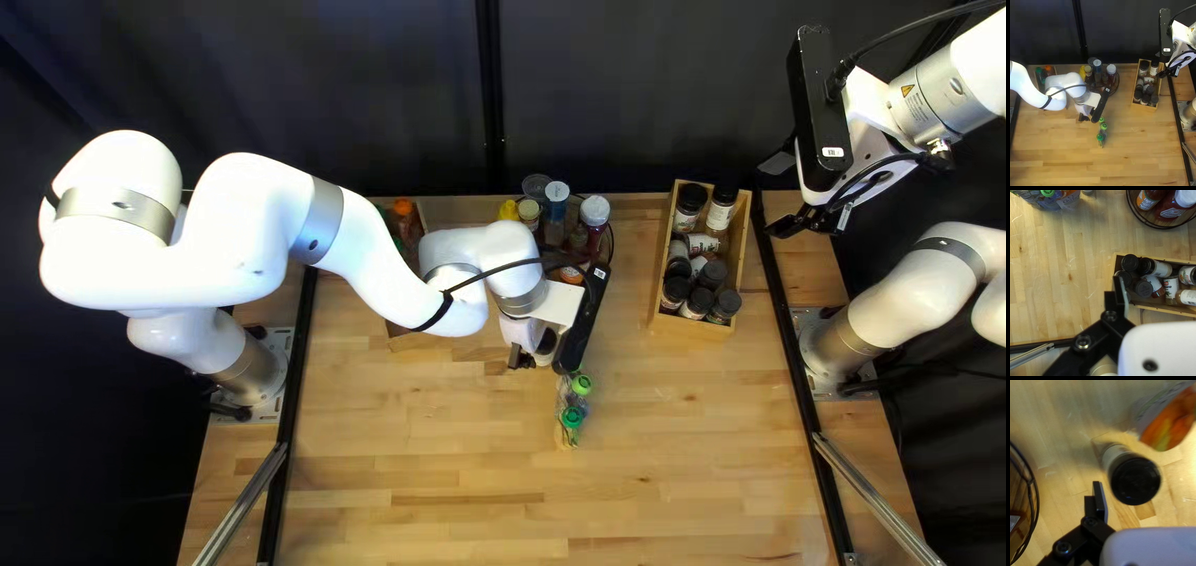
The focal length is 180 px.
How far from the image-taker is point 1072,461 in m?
0.259

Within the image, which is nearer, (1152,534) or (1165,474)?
(1152,534)

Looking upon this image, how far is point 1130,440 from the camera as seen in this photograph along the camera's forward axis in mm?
260

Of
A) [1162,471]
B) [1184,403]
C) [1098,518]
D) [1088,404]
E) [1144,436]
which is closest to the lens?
[1098,518]

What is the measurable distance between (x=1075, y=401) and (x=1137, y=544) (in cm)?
20.9

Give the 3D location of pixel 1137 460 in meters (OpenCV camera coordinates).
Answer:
(0.029, -0.010, 0.158)

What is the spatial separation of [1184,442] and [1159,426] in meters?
0.134

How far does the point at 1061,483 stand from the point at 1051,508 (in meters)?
0.046

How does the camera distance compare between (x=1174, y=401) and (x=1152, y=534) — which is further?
(x=1174, y=401)

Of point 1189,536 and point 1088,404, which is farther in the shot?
point 1088,404

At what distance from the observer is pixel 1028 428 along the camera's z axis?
238mm

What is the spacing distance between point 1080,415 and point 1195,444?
0.164 meters

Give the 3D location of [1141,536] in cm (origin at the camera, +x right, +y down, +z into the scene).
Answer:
(1.6, 2.7, 7.9)

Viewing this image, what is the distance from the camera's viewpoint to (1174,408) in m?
0.149

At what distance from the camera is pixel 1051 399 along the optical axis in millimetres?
232

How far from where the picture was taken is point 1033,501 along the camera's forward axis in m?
0.243

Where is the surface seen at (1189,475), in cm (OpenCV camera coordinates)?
(12.5, 0.4, 28.5)

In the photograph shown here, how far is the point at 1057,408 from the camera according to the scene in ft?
0.775

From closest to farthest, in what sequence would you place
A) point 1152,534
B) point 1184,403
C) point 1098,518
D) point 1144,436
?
point 1152,534 < point 1098,518 < point 1184,403 < point 1144,436

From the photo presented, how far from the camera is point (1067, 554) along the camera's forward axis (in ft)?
0.291

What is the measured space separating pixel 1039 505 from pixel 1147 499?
0.573 feet

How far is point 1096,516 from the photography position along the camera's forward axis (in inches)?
4.35

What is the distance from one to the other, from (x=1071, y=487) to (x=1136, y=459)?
13.9cm
